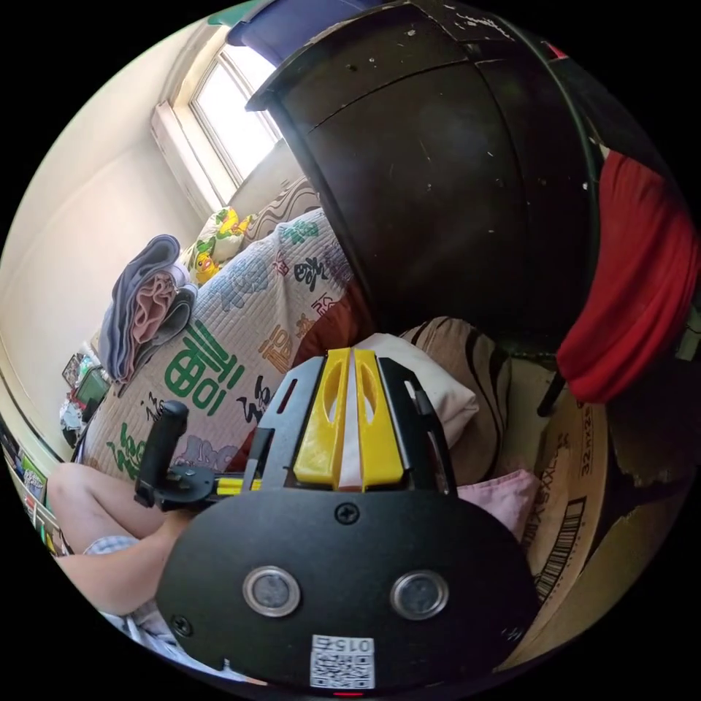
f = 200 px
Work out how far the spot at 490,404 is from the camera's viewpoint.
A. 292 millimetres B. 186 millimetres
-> A. 292 millimetres
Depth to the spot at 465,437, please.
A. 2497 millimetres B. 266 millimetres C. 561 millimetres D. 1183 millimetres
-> B. 266 millimetres
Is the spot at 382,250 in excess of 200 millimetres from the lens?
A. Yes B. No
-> A. Yes
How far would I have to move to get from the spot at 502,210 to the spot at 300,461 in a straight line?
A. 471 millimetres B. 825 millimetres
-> A. 471 millimetres
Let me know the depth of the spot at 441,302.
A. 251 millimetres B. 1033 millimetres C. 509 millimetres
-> C. 509 millimetres
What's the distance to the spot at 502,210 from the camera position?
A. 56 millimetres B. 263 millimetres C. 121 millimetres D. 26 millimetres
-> B. 263 millimetres
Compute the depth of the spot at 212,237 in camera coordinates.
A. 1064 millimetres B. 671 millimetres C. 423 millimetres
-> A. 1064 millimetres
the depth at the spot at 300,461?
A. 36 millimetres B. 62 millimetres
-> B. 62 millimetres
